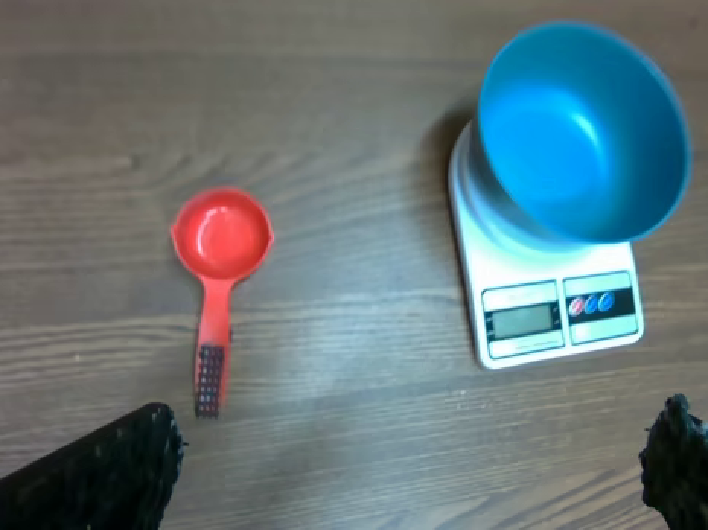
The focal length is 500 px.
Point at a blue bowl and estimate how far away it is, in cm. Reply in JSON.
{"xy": [580, 116], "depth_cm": 41.6}
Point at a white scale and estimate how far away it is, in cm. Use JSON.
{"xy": [553, 291], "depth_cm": 40.3}
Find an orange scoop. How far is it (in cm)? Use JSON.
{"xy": [223, 235], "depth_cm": 35.4}
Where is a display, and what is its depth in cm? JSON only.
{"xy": [519, 322], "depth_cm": 39.3}
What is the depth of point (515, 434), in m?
0.391
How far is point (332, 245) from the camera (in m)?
0.387
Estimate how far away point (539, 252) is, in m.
0.392
